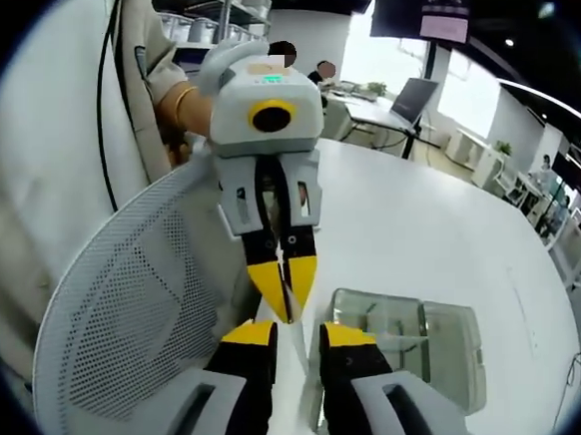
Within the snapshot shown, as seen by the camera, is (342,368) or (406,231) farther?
(406,231)

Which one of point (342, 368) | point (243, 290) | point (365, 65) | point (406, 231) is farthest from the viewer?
point (365, 65)

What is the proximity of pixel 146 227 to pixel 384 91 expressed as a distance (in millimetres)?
3513

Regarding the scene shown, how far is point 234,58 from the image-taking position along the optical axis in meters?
0.102

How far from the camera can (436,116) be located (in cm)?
341.2

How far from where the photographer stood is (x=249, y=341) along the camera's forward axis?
80 millimetres

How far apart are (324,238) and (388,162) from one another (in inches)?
18.42

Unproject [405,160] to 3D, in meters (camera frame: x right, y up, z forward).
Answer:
(0.433, 0.224, 0.693)

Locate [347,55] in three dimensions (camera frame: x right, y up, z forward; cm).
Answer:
(114.9, 344.6, 335.3)

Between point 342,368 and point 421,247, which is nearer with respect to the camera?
point 342,368

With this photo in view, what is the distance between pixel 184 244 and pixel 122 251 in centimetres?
7.3

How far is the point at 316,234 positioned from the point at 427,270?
207 millimetres

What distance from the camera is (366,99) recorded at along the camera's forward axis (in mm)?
2437

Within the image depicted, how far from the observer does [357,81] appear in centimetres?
362.5

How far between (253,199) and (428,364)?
0.787 feet

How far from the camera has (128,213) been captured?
0.145 m

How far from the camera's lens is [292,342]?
20.8 centimetres

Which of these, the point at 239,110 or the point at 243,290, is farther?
the point at 243,290

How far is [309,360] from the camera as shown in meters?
0.191

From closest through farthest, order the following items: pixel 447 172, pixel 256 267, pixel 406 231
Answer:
pixel 256 267 < pixel 406 231 < pixel 447 172

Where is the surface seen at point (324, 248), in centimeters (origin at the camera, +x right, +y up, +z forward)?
(5.4, -4.9, 32.3)

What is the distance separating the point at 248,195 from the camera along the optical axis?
14.4 cm

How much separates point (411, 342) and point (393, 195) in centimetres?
37.9
